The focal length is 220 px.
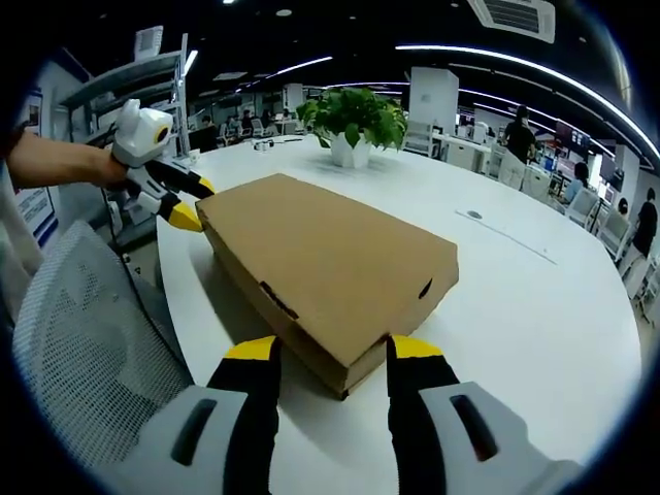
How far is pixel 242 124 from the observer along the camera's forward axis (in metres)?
5.14

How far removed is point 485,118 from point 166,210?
6762mm

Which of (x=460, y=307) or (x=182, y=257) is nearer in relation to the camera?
(x=460, y=307)

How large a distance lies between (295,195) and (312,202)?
0.096 feet

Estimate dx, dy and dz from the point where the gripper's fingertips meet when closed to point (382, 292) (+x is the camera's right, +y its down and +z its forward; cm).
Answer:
(2.0, -2.6, 0.0)

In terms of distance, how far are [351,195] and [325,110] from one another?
1.059 ft

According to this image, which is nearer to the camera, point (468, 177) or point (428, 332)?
point (428, 332)

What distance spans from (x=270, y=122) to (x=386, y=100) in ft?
18.60

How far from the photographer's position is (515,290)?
9.47 inches

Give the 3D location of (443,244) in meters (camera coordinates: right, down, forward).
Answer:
(0.096, 0.001, 0.167)

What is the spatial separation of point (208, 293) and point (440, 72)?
20.414ft

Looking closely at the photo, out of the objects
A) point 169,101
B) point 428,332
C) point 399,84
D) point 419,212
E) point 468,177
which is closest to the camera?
point 428,332

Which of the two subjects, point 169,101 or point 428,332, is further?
point 169,101

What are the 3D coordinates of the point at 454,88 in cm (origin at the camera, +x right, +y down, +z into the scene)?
(320.1, -404.4, 386.6)

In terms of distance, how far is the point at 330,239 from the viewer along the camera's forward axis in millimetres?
172

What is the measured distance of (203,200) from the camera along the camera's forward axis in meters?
0.26

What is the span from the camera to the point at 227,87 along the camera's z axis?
4775 millimetres

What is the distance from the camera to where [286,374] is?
0.17 metres

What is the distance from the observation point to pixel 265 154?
983 mm

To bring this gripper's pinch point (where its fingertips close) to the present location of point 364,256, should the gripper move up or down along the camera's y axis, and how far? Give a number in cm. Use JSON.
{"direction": "up", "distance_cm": 4.6}

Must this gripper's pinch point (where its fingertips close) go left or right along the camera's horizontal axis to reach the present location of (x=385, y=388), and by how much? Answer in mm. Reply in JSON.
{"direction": "right", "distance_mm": 37}

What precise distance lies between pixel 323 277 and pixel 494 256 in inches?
13.72

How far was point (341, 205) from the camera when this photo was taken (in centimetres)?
21.9

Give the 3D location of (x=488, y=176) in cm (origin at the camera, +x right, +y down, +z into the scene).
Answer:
(212.4, -90.5, 227.0)

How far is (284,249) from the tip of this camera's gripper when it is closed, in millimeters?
79

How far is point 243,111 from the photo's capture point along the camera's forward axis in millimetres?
5320

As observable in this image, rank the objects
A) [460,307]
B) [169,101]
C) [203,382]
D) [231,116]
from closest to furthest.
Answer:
[203,382]
[460,307]
[169,101]
[231,116]
